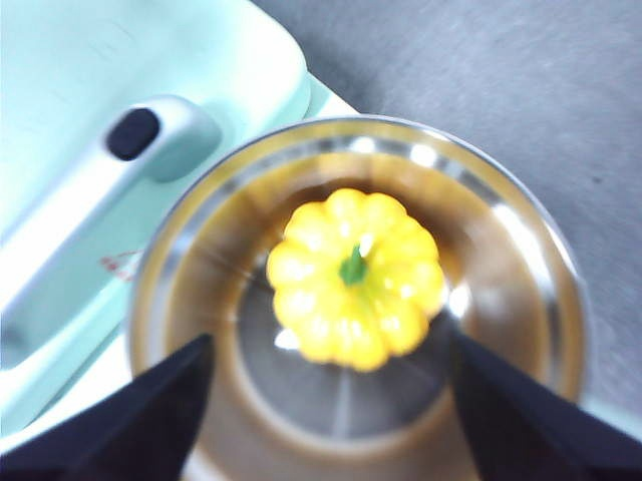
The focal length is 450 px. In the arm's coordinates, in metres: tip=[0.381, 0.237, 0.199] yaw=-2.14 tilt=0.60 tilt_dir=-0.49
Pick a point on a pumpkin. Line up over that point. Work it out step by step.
Pumpkin: pixel (357, 277)
Spot straight below the gripper: (338, 346)
Offset right in the picture: about 0.008 m
Offset up in the picture: about 0.028 m
Picture right, in the arm's axes = (cos(yaw), sin(yaw)) = (cos(-2.14), sin(-2.14)) = (-0.539, -0.842)
Picture up, in the arm's axes = (-sin(yaw), cos(yaw)) = (0.842, -0.539)
Move = offset right * picture right + offset up * picture up = 0.008 * (-0.539, -0.842) + 0.028 * (0.842, -0.539) = (0.019, -0.022) m
Target = tip + move = (0.381, 0.237) + (0.019, -0.022) = (0.400, 0.215) m
Distance to move = sqrt(0.019^2 + (-0.022)^2) = 0.029 m
Lined up to begin with (within 0.02 m)? 0.029 >= 0.02, so no
